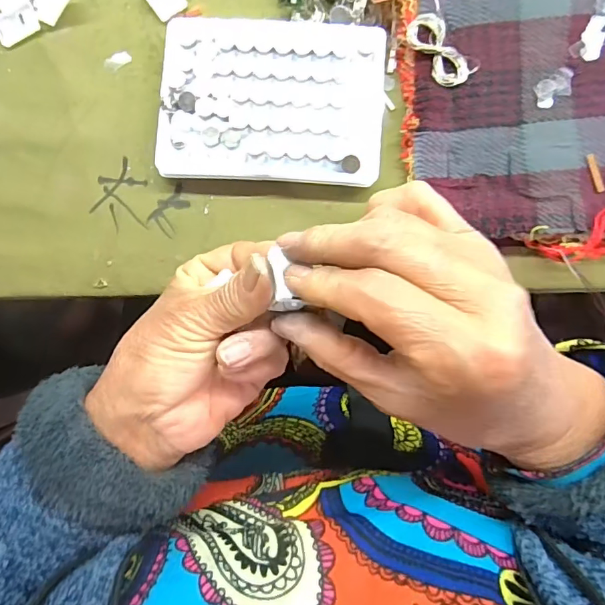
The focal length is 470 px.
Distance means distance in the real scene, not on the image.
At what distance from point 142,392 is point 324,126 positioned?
0.179m

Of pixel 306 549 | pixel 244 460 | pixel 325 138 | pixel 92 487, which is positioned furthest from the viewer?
pixel 244 460

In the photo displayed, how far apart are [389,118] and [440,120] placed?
30 mm

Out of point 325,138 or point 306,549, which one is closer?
point 306,549

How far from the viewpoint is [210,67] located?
0.268 m

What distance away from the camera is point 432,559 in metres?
0.223

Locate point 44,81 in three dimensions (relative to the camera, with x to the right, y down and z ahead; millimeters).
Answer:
(-165, -141, 278)

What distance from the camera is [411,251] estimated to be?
0.168 metres

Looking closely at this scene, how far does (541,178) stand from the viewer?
0.282 meters

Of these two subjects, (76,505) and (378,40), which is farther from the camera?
(378,40)

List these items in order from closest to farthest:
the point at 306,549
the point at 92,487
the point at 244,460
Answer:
1. the point at 92,487
2. the point at 306,549
3. the point at 244,460

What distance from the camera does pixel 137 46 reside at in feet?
0.930

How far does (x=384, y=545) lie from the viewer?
0.754 feet

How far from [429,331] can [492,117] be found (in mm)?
181

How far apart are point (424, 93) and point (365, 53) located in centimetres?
4.2

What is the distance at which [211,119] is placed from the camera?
0.273 m

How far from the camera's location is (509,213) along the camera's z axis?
277 millimetres

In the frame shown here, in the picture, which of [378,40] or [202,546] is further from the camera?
[378,40]

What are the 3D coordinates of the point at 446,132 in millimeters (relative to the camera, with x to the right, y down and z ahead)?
(82, -101, 282)

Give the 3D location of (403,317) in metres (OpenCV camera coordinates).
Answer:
(0.032, 0.004, 0.162)

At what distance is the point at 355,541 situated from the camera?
0.232m

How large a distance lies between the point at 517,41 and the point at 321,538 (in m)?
0.293

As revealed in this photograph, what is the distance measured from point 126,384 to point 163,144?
143mm
